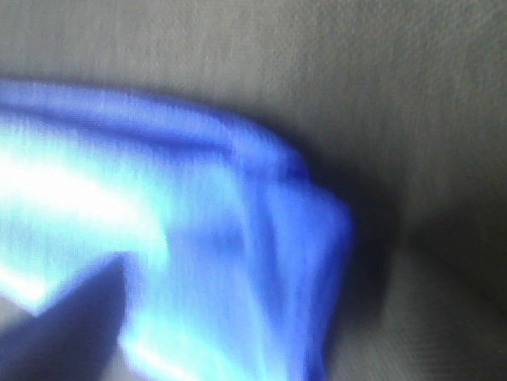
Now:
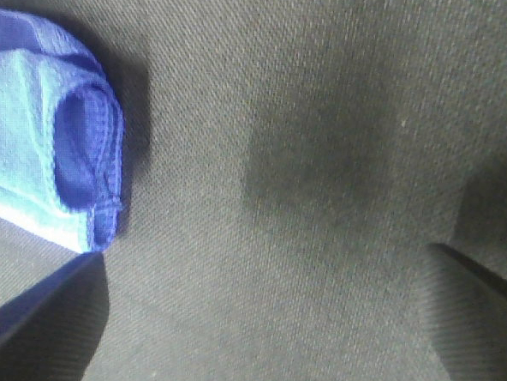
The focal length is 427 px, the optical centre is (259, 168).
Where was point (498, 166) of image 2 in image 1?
out of view
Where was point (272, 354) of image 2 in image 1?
out of view
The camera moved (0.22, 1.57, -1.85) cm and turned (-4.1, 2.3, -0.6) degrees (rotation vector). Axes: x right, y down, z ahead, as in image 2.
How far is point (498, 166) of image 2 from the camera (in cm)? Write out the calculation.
In image 1: out of view, so can't triangulate
Depth by eye ≈ 12.7 cm
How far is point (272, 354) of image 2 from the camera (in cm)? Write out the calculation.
In image 1: out of view, so can't triangulate
Depth by eye ≈ 17.3 cm
